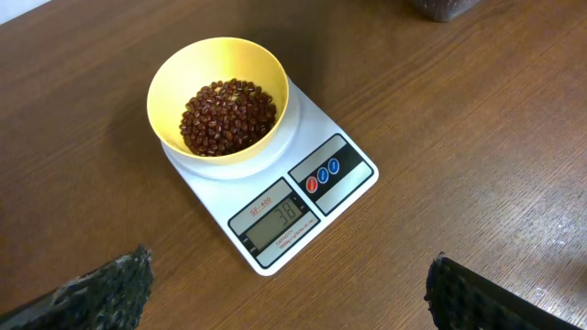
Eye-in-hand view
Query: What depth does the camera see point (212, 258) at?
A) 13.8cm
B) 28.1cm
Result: B
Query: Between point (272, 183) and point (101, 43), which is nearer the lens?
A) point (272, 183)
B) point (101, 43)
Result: A
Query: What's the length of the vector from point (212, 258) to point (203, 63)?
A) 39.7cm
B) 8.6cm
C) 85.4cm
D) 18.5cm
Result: D
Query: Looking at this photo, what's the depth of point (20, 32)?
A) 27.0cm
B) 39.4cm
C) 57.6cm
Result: B
